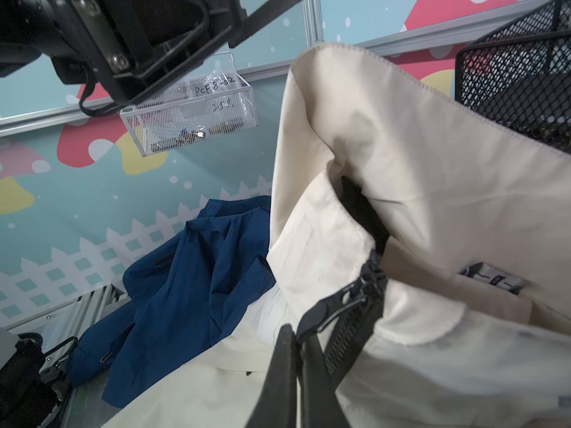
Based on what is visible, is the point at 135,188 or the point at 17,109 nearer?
the point at 17,109

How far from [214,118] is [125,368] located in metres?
0.46

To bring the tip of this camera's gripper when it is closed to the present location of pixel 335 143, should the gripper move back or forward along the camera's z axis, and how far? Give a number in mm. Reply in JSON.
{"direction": "forward", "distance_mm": 27}

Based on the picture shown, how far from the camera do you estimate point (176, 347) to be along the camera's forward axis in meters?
0.45

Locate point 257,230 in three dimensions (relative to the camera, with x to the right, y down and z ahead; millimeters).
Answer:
(-56, 30, 504)

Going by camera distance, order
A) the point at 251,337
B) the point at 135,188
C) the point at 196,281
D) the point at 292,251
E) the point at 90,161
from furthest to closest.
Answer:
the point at 135,188
the point at 90,161
the point at 196,281
the point at 251,337
the point at 292,251

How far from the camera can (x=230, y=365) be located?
388 mm

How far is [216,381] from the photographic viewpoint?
376 millimetres

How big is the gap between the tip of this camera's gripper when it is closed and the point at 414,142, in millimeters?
96

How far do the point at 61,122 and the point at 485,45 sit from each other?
0.71m

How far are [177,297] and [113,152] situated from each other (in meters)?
0.37

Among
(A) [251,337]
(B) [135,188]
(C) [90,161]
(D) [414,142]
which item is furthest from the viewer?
(B) [135,188]

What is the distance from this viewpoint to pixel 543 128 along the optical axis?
0.17 meters

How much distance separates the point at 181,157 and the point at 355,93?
2.079 feet

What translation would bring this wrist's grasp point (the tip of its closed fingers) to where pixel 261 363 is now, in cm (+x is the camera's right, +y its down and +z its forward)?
(-4.1, 16.2, 27.4)

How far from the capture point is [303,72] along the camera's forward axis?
0.373ft

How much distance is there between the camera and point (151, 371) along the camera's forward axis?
429 mm

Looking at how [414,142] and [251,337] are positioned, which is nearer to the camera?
[414,142]

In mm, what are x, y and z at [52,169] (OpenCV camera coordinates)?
(-515, -93, 561)

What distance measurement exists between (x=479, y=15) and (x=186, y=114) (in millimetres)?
499

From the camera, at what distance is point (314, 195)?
0.371 feet

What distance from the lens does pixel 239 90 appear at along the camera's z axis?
19.89 inches

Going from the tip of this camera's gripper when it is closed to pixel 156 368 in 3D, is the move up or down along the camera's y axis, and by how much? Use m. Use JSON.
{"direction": "down", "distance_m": 0.198}

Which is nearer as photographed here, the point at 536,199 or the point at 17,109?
the point at 536,199

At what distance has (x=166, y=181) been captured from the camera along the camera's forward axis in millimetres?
661

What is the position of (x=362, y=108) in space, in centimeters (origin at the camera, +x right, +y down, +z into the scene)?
(3.5, -4.4, 10.4)

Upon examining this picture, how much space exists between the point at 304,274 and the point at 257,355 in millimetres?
320
